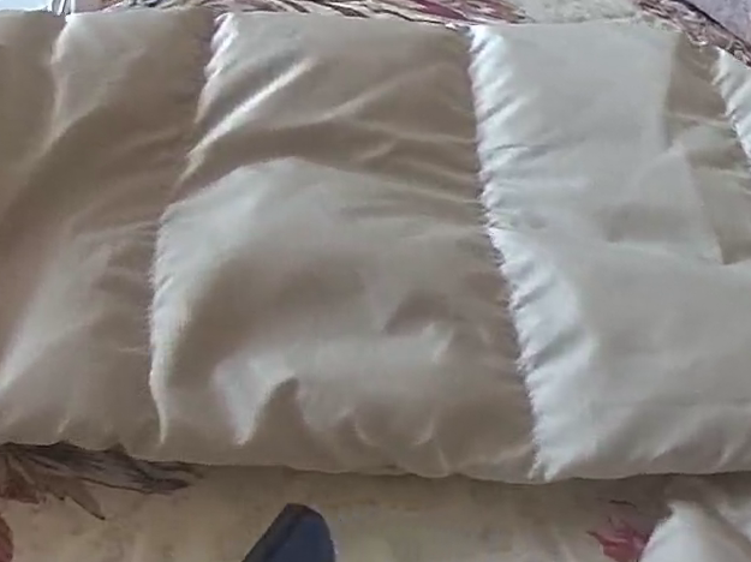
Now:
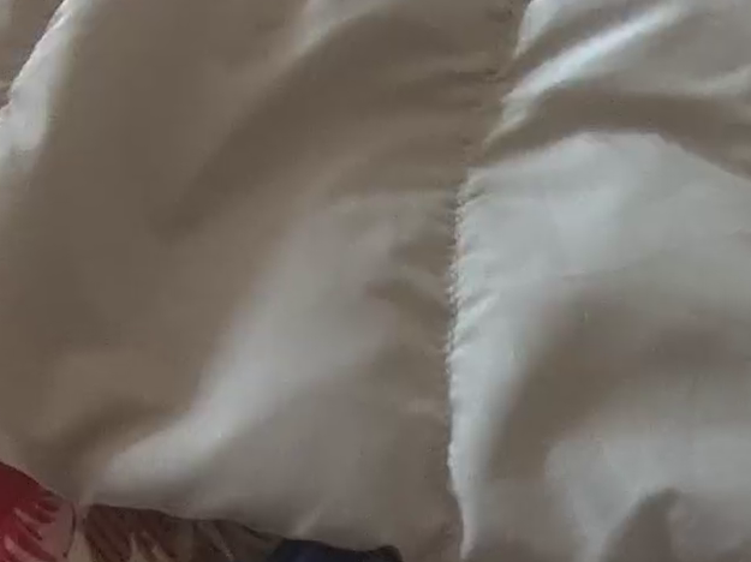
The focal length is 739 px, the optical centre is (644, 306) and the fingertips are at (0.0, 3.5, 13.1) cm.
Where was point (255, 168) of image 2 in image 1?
[27, 223]
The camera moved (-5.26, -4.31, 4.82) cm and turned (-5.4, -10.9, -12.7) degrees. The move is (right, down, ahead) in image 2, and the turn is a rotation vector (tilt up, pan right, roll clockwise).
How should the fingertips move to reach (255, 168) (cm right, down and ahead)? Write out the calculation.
Match in image 1: (27, 223)
Lens distortion: too large to triangulate
Depth by eye ≈ 11.4 cm
Right of the camera ≈ -6.8 cm
Down from the camera ≈ -2.4 cm
From the fingertips = (right, down, depth) - fingertips = (-6.8, -2.4, 11.4) - (0.0, 3.5, 13.1) = (-6.8, -5.9, -1.7) cm
Between the fingers? no
